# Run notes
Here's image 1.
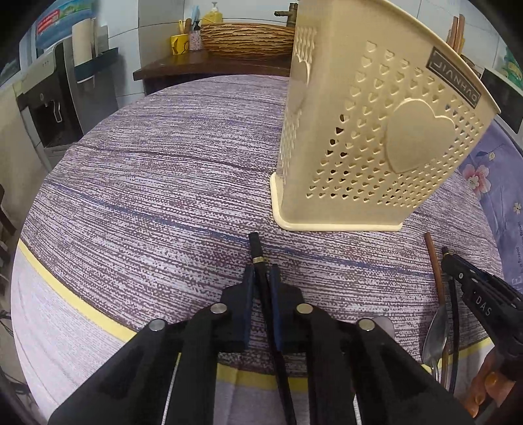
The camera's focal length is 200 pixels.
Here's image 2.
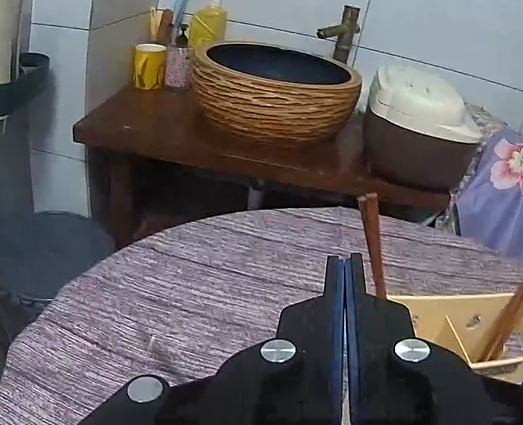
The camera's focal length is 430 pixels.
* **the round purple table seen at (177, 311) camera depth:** 0.46 m.
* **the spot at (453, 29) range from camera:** 1.05 m.
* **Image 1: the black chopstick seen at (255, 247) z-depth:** 0.14 m.
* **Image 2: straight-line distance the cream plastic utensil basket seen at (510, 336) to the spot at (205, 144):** 0.66 m.
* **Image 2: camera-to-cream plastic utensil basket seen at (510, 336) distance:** 0.31 m.
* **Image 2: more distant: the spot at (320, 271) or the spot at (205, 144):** The spot at (205, 144).
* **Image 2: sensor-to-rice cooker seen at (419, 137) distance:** 0.73 m.
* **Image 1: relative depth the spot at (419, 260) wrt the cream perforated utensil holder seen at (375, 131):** 0.07 m.
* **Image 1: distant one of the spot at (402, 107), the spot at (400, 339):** The spot at (400, 339).
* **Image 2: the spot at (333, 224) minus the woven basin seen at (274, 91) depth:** -0.12 m.
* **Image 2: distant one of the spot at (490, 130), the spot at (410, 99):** The spot at (490, 130).
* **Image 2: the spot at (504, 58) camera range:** 1.07 m.
